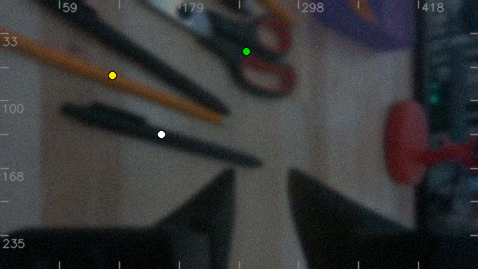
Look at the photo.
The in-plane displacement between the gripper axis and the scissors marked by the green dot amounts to 0 inches to the left and 2 inches up.
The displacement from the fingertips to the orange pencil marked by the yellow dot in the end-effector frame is 3 inches to the left, 2 inches up and 2 inches forward.
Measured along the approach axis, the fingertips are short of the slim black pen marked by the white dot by 2 inches.
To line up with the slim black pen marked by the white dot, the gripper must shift left.
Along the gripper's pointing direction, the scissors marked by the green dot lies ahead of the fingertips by 4 inches.
